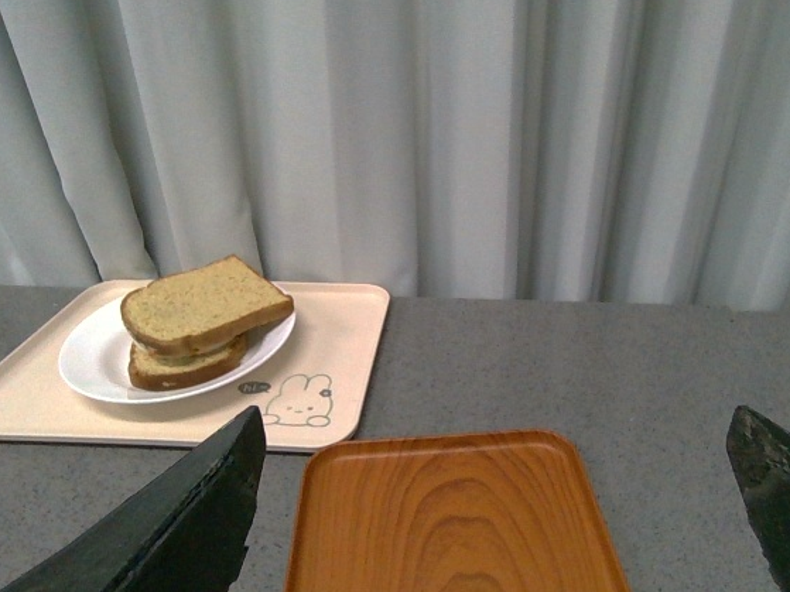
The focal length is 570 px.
As the crow flies, the plate at (93, 356) to the tray at (455, 530) is forty-two centimetres.
The top slice measures fourteen centimetres across.
